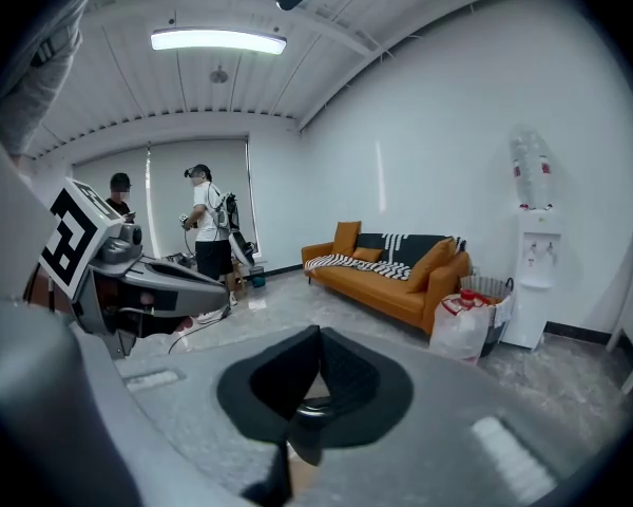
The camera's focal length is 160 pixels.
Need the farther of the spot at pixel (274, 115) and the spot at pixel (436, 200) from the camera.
The spot at pixel (274, 115) is farther.

